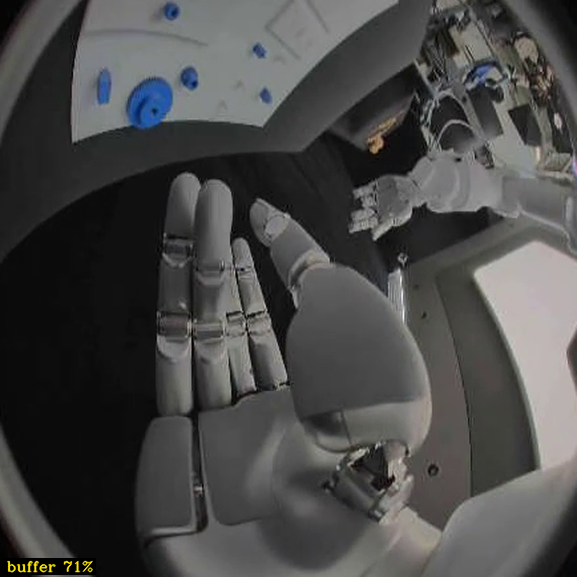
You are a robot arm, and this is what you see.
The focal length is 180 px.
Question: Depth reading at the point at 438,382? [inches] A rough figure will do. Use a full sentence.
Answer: In camera coordinates, the point at 438,382 has a depth of 52 inches.

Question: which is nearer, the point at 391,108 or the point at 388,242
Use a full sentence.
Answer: Depth-wise, of the point at 391,108 and the point at 388,242, the nearer is the point at 391,108.

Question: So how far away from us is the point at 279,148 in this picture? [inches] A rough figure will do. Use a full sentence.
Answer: The estimated depth of the point at 279,148 from the camera is 22 inches.

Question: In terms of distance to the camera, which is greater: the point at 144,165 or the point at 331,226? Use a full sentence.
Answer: Depth comparison of the point at 144,165 and the point at 331,226: the farther is the point at 331,226.

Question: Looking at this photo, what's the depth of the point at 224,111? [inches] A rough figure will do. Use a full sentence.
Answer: Measured from the camera, the point at 224,111 is 10 inches away.

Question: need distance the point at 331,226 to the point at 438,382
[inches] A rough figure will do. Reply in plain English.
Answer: Straight-line distance, the point at 331,226 to the point at 438,382: 64 inches.

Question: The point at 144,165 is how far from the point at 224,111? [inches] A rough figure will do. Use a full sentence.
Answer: The real-world distance between the point at 224,111 and the point at 144,165 is approximately 6 inches.

